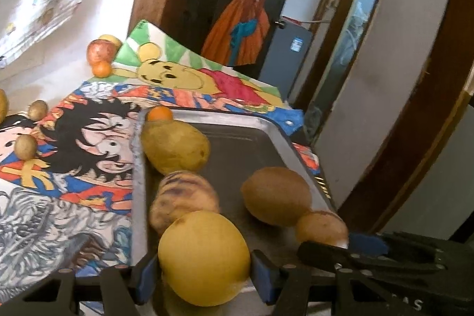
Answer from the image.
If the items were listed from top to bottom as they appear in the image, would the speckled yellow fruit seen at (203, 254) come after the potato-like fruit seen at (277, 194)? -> yes
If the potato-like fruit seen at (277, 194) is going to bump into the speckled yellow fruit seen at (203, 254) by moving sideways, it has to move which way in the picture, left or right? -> left
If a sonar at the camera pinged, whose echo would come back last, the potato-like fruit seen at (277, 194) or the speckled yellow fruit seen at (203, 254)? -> the potato-like fruit
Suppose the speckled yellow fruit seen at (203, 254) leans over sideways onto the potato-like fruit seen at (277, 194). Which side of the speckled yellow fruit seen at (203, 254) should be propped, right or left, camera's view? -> right
